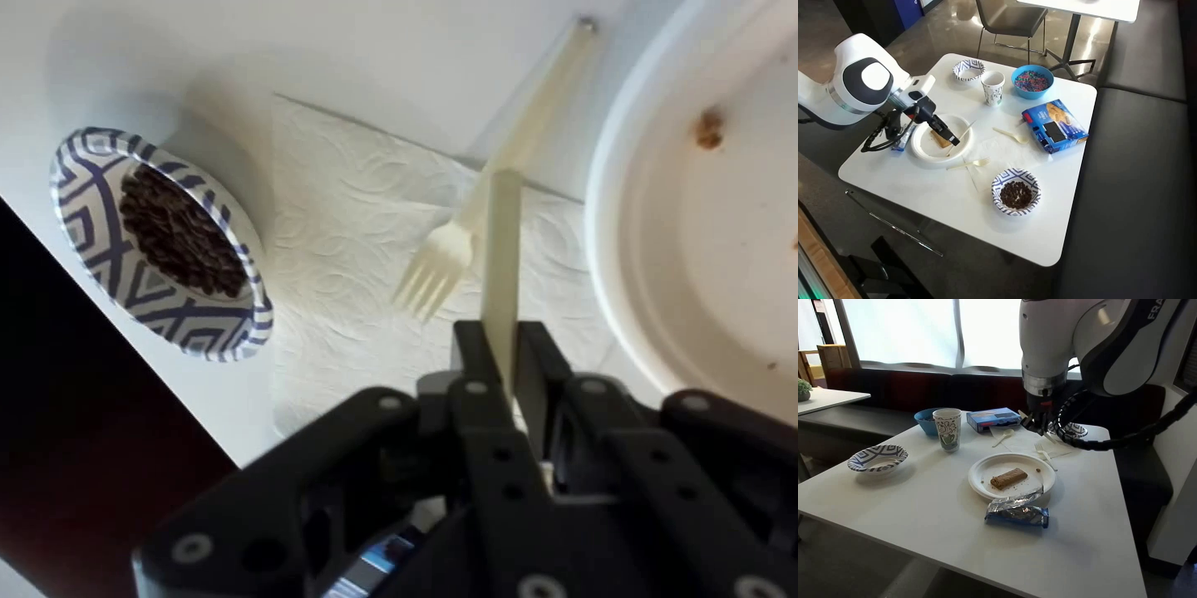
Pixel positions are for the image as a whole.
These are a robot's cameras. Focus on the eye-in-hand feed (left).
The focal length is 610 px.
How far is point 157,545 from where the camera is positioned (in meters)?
0.083

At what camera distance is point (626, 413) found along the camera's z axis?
0.394 feet

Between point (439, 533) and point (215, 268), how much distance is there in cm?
30.9

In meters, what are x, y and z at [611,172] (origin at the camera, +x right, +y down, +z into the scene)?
(0.076, -0.045, 0.221)

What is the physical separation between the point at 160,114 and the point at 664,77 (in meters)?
0.241

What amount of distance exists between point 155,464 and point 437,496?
3.282ft

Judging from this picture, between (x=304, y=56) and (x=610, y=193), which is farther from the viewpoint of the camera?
(x=304, y=56)

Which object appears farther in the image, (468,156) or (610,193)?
(468,156)

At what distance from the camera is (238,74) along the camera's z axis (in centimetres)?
27.7

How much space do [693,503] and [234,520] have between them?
0.066 meters

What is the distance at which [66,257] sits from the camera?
449 millimetres

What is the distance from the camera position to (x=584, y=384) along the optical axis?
0.129m

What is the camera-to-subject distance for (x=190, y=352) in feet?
1.230

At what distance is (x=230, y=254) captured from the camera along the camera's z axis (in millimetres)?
354

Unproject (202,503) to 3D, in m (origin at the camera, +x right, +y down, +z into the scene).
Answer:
(-0.030, 0.031, 0.092)

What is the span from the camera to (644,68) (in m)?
0.192

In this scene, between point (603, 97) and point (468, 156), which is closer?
point (603, 97)
